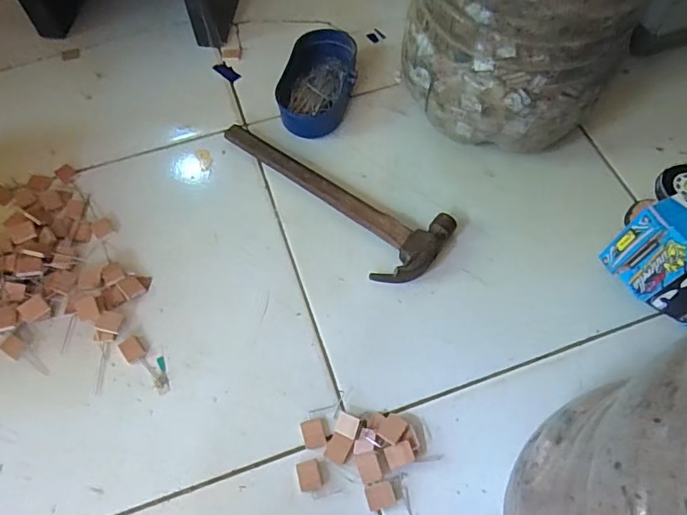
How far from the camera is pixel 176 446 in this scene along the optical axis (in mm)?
469

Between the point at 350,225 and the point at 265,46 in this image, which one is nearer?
the point at 350,225

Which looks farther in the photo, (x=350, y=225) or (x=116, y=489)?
(x=350, y=225)

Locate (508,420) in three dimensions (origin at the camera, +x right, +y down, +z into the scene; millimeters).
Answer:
(155, 153, 475)

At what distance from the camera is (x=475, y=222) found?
57.7cm

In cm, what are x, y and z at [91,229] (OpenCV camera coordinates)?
(-28.7, -3.3, 58.1)

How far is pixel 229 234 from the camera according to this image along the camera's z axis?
0.577 m

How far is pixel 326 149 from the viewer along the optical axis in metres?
0.636

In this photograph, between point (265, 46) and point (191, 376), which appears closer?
point (191, 376)

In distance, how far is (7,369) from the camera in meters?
0.503

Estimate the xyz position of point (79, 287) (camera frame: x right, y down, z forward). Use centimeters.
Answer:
(-27.8, 3.2, 53.8)

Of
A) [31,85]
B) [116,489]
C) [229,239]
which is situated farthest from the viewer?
[31,85]

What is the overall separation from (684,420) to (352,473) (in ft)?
1.002

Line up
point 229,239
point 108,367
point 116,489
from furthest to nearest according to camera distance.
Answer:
point 229,239, point 108,367, point 116,489

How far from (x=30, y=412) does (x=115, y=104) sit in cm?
40.0

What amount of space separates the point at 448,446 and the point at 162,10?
723 mm

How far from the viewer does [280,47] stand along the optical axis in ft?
2.321

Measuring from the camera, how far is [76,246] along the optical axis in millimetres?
566

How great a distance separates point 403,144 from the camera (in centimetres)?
63.6

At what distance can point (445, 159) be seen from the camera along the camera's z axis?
2.041 feet

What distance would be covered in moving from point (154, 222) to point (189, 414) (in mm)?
225

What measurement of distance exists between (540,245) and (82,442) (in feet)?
1.669

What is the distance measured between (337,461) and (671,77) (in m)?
0.623
